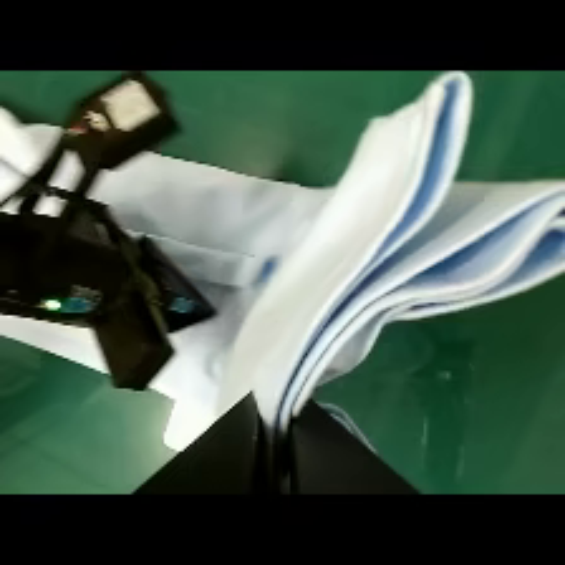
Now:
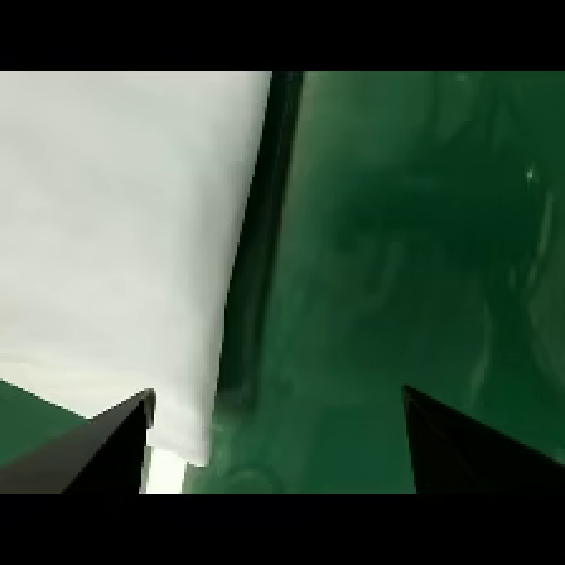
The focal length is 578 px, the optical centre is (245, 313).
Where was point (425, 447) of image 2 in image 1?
on the gripper
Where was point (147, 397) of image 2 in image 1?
on the gripper
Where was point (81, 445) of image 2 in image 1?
on the gripper
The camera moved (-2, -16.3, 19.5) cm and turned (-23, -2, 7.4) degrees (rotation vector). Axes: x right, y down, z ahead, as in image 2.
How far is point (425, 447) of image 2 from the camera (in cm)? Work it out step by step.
Same point in image 1: it moves with the camera, so can't triangulate
Depth by eye: about 14.6 cm
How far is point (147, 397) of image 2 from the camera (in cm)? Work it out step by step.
Same point in image 1: it moves with the camera, so can't triangulate
Depth by eye: about 16.2 cm
